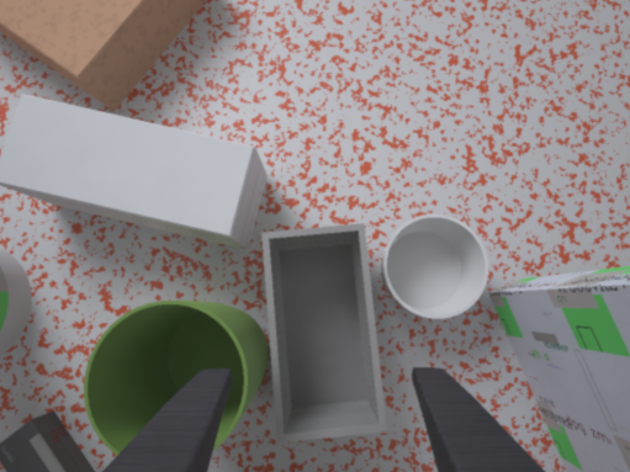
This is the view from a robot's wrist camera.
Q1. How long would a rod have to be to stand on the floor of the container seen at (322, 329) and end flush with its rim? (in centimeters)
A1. 4 centimeters.

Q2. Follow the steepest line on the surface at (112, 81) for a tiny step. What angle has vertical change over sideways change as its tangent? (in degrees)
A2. 90°.

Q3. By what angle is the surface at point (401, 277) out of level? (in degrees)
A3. 0°.

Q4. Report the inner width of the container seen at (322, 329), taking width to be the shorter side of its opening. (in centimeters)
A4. 4 centimeters.

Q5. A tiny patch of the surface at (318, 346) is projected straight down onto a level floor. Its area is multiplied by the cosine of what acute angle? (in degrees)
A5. 0°.

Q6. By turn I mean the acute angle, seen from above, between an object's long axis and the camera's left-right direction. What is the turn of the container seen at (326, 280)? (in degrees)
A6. 85°.

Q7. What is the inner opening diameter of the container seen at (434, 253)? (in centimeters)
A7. 5 centimeters.

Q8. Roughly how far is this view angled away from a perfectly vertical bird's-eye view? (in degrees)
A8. 10°.

